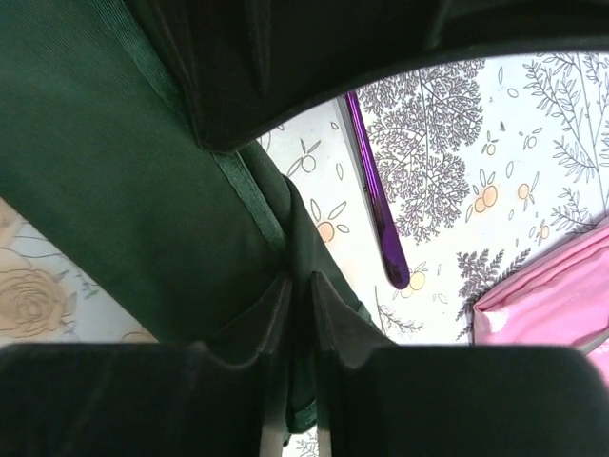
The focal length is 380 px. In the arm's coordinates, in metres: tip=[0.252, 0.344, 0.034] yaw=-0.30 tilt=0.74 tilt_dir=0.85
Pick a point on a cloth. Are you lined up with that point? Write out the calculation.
Cloth: at (555, 302)
Going straight down, the gripper lands at: (301, 280)
Offset right in the image ≈ 0.162 m
Offset up in the image ≈ -0.035 m
Image right, in the arm's axes = (cos(yaw), sin(yaw)) = (cos(-0.30), sin(-0.30)) = (0.955, -0.296)
Image up, in the arm's axes = (-sin(yaw), cos(yaw)) = (0.296, 0.955)
Move = offset right * image right + offset up * image up = 0.162 * (0.955, -0.296) + (-0.035) * (0.296, 0.955) = (0.144, -0.081) m
New position = tip + move = (0.252, 0.344) + (0.144, -0.081) = (0.396, 0.263) m
Length of the move = sqrt(0.144^2 + (-0.081)^2) = 0.165 m
Lined up (within 0.02 m)? 0.165 >= 0.02, so no
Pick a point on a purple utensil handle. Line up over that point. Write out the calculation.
Purple utensil handle: at (394, 261)
Going straight down, the gripper lands at: (301, 280)
Offset right in the image ≈ 0.055 m
Offset up in the image ≈ -0.002 m
Image right, in the arm's axes = (cos(yaw), sin(yaw)) = (cos(-0.30), sin(-0.30)) = (0.955, -0.296)
Image up, in the arm's axes = (-sin(yaw), cos(yaw)) = (0.296, 0.955)
Move = offset right * image right + offset up * image up = 0.055 * (0.955, -0.296) + (-0.002) * (0.296, 0.955) = (0.052, -0.018) m
New position = tip + move = (0.252, 0.344) + (0.052, -0.018) = (0.304, 0.326) m
Length of the move = sqrt(0.052^2 + (-0.018)^2) = 0.055 m
Lined up before moving (within 0.02 m)? 0.055 >= 0.02, so no
